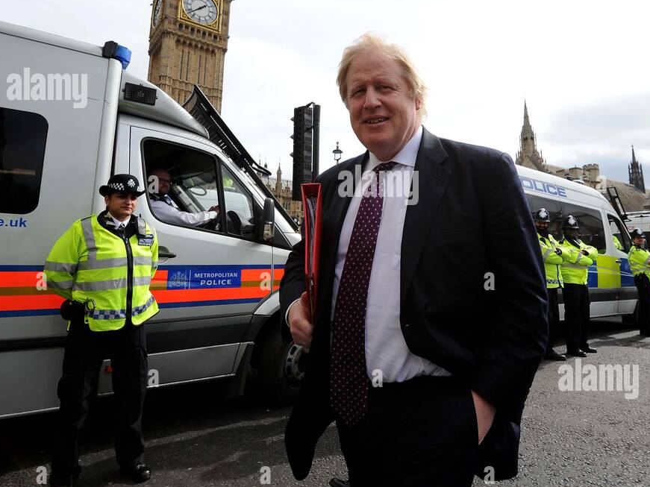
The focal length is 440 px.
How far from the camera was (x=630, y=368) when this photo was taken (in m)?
5.41

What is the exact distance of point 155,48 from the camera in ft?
178

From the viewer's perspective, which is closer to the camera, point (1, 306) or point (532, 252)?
point (532, 252)

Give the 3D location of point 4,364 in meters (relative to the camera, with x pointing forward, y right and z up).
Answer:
(3.03, -1.93, -0.73)

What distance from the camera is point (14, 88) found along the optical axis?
3.13m

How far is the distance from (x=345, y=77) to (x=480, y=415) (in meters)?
1.11

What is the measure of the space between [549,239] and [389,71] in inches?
228

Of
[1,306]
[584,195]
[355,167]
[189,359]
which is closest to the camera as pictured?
[355,167]

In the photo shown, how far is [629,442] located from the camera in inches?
128

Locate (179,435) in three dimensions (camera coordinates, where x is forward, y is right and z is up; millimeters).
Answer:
(3769, -1122, -1506)

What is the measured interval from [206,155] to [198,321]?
4.60 feet

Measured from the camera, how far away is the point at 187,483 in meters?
2.96

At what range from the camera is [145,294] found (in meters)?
3.05

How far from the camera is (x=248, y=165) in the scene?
440cm

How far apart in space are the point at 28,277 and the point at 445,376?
114 inches

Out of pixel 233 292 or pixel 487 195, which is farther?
pixel 233 292

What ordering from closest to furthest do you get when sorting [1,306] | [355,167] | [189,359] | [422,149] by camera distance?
[422,149], [355,167], [1,306], [189,359]

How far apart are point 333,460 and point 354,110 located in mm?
2652

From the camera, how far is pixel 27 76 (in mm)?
3180

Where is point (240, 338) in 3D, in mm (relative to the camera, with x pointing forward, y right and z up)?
(3876, -680, -789)

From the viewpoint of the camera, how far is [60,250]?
2902 millimetres

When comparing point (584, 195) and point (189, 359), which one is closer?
point (189, 359)

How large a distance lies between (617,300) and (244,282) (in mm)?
7451
